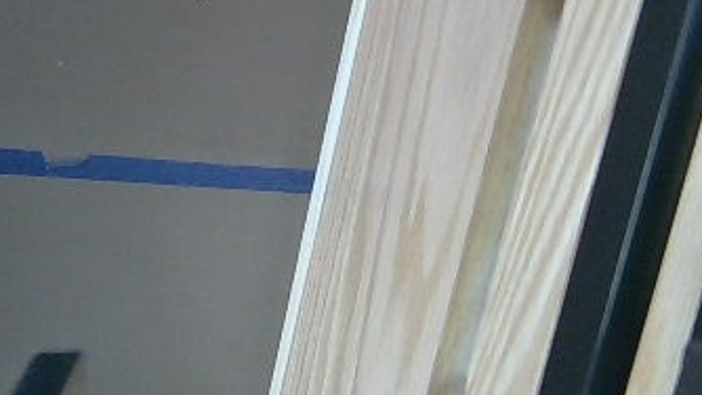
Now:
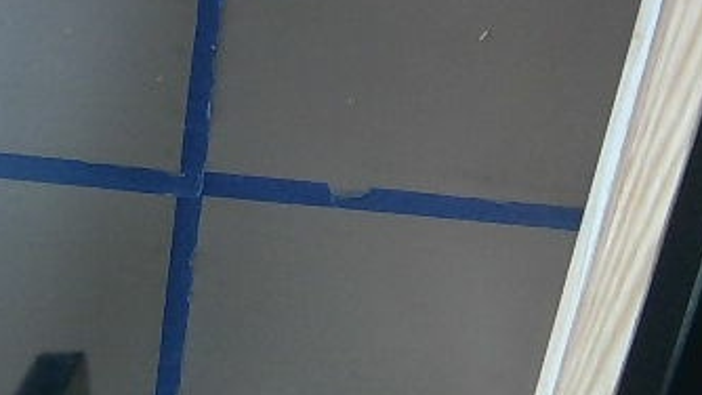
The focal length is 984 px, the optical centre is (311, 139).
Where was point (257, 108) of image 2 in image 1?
out of view
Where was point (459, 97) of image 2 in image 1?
[178, 59]
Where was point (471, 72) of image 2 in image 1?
[189, 32]
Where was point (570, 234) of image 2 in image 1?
[302, 196]
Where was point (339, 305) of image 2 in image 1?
[62, 280]
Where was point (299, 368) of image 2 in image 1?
[22, 349]
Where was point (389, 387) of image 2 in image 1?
[122, 364]
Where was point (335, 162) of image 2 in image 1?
[48, 129]
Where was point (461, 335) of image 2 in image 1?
[195, 306]
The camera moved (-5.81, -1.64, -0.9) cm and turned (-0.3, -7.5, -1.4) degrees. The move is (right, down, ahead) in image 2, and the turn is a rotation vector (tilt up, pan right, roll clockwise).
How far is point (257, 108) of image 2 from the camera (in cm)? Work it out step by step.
Match in image 1: out of view, so can't triangulate
Estimated depth: about 37.3 cm
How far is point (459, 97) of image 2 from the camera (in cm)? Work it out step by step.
Match in image 1: (178, 59)
Lens distortion: small
Without the rotation = (178, 59) rotated by (0.3, 7.5, 1.4) degrees = (310, 53)
Shift in x = 310 - 459 = -149 px
Pixels from centre = 310 - 311 = -1 px
Depth = (focal length * move right - pixels from centre * move ahead) / shift = (984 * (-5.81) - (-1) * (-0.9)) / (-149) = (-5717.04 - 0.9) / (-149) = -5717.94 / (-149) = 38.4 cm
